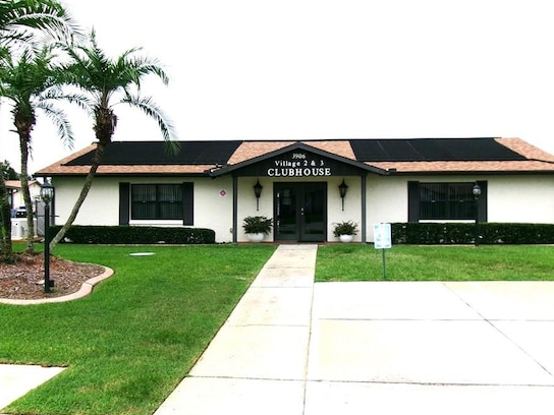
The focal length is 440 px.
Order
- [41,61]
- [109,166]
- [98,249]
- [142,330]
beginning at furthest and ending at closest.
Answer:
1. [109,166]
2. [98,249]
3. [41,61]
4. [142,330]

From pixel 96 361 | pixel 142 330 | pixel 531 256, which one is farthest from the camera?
pixel 531 256

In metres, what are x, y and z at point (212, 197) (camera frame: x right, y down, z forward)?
(-2.66, -0.40, 17.92)

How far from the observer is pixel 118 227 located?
56.1ft

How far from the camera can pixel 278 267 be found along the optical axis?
1099cm

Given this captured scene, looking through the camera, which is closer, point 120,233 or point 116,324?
point 116,324

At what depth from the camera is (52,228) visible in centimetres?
1697

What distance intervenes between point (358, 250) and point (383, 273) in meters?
4.55

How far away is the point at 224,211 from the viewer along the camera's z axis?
58.5 ft

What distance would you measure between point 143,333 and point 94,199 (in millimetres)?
14163

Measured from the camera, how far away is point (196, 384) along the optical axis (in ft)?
13.0

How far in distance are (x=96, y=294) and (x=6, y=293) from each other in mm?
1486

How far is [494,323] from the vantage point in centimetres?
592

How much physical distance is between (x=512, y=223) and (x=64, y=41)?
15.7m

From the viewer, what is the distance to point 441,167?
676 inches

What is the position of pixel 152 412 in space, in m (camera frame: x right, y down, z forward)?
(-0.98, 1.62, 3.41)

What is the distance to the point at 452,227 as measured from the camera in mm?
16260

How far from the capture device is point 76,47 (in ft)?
31.1

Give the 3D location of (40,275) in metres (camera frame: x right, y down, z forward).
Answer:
(-4.70, 1.34, 8.64)

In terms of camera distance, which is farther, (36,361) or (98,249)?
(98,249)

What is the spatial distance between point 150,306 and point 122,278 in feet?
8.98

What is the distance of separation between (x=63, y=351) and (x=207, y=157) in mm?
15348

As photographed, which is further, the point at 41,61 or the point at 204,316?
the point at 41,61
